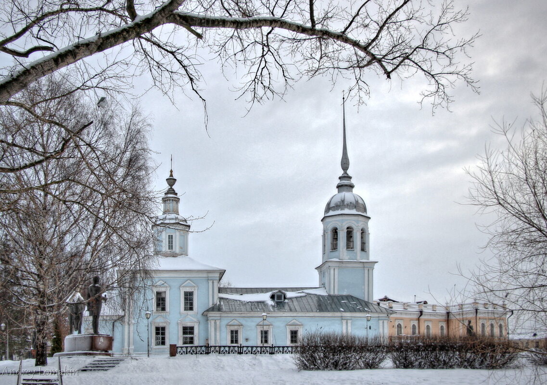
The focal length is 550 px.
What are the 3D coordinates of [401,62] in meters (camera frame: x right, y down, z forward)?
(1.48, -1.50, 6.30)

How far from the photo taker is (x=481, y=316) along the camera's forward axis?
11.2 meters

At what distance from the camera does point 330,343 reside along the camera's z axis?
18953 mm

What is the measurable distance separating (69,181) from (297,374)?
12864 millimetres

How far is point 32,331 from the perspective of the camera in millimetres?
14125

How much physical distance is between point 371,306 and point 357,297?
145cm

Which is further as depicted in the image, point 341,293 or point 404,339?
point 341,293

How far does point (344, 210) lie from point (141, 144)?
2225 cm

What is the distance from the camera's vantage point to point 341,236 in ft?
119

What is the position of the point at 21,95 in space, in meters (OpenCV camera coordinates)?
(-3.98, -1.53, 8.66)

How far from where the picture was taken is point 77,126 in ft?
40.5

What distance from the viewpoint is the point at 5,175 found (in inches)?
305

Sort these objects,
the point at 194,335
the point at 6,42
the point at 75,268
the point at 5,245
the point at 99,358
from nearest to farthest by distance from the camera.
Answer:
the point at 6,42, the point at 5,245, the point at 75,268, the point at 99,358, the point at 194,335

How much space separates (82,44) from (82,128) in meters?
1.05

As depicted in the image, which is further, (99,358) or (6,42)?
(99,358)

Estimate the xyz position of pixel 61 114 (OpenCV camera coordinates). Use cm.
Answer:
(-487, -180, 1259)

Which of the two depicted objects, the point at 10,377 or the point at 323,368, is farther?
the point at 323,368

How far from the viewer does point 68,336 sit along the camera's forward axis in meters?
18.2

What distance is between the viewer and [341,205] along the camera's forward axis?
36625mm

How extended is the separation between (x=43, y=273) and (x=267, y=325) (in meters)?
25.9

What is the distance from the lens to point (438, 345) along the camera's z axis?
18.8 m

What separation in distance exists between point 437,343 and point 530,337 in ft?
34.5

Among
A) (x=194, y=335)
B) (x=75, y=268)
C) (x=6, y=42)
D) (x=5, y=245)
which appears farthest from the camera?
(x=194, y=335)
